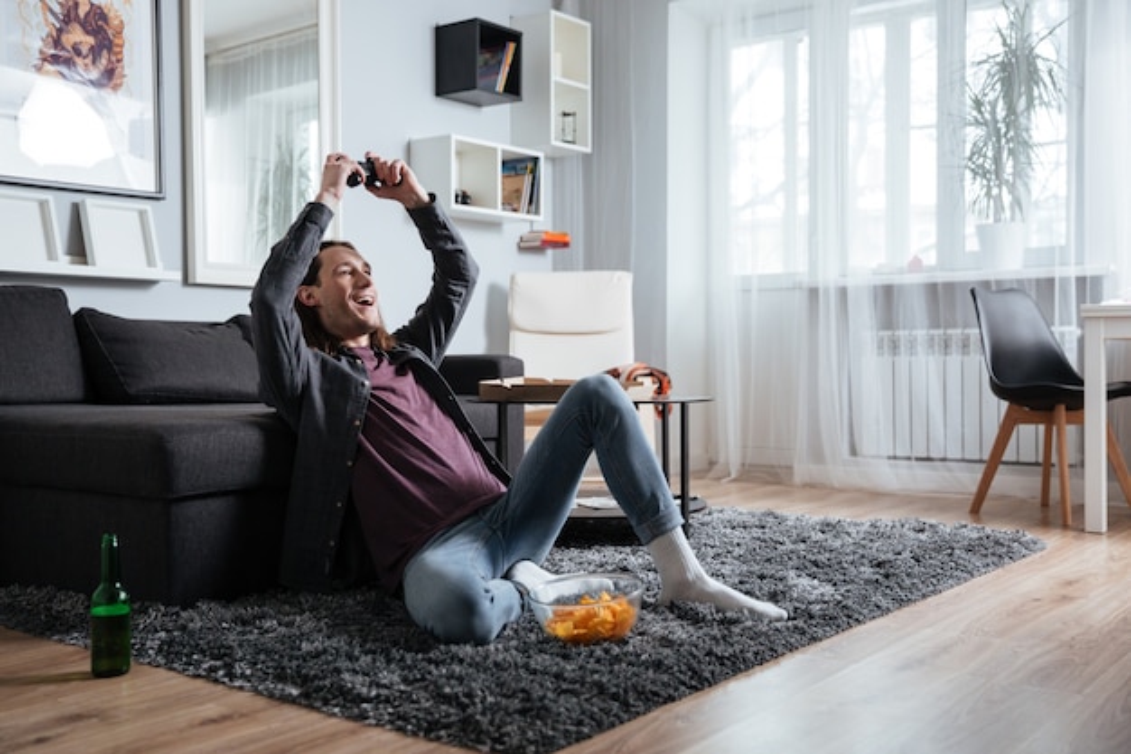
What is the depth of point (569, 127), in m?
5.297
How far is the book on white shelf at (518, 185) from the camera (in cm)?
507.6
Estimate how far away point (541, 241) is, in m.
5.242
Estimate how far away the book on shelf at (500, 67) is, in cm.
490.2
